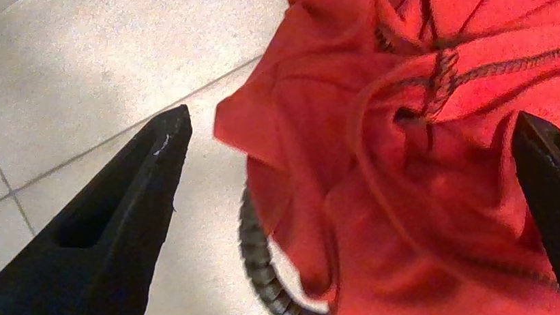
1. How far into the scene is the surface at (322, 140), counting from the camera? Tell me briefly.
It's 185mm away.
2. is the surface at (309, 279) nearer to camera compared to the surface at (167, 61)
yep
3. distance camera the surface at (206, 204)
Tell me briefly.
Looks like 683mm.
